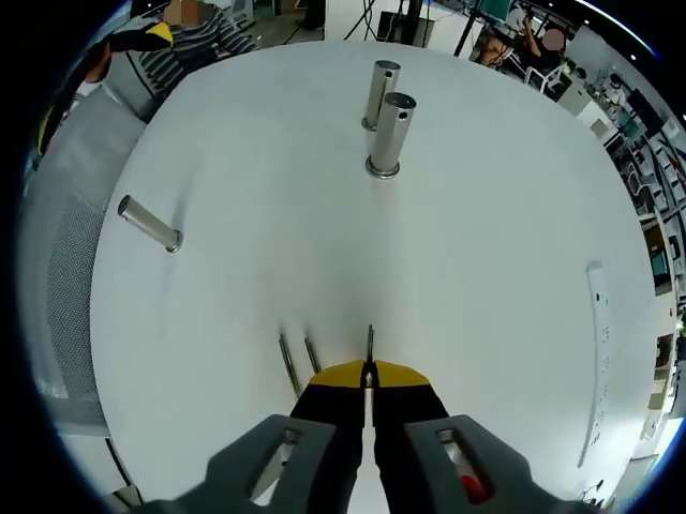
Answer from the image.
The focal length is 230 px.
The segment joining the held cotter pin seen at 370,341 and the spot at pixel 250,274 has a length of 3.3 inches.
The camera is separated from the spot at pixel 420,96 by 8.0 inches.
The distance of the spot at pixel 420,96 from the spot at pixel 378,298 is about 9.0 inches.
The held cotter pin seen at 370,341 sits 4.9 inches from the camera.
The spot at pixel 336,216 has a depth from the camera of 5.8 inches.
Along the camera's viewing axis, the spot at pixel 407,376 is 3.5 inches out.
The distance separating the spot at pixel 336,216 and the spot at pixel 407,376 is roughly 4.2 inches.
